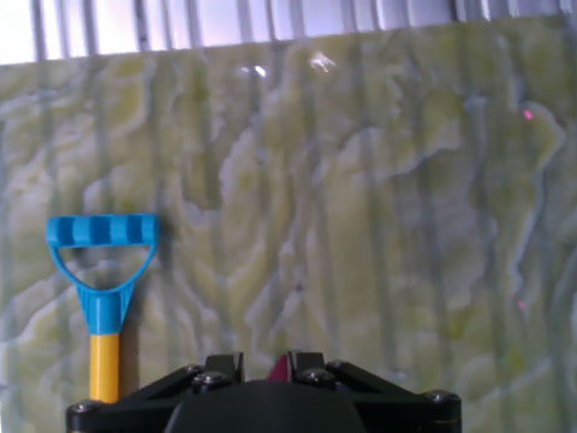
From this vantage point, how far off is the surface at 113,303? 384mm
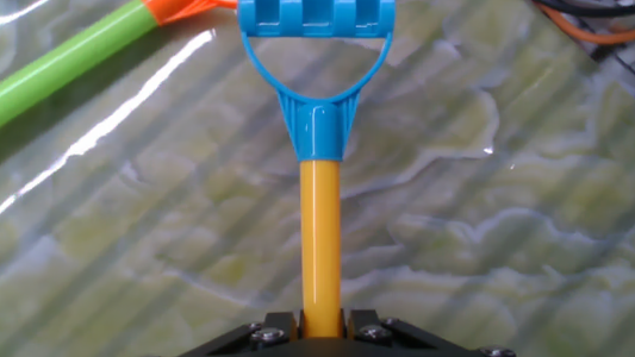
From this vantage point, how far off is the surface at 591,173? 326mm
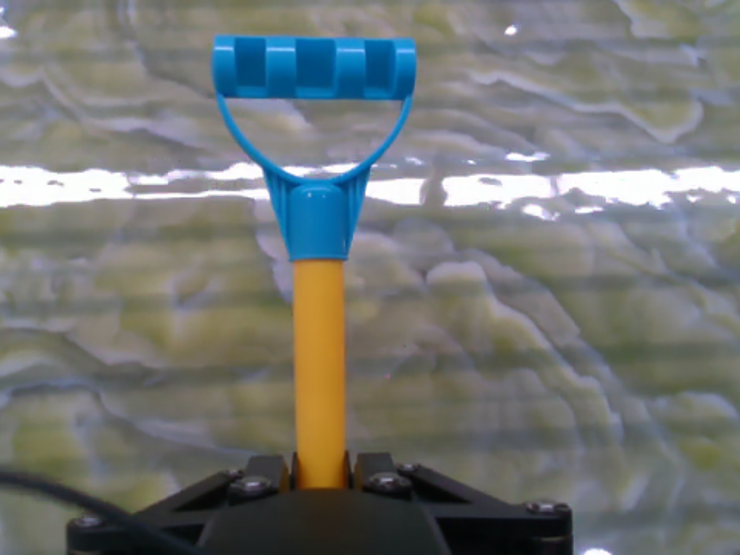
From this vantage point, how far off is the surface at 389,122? 408mm
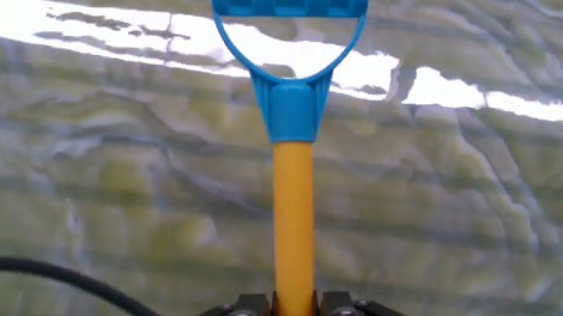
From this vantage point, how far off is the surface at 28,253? 331mm
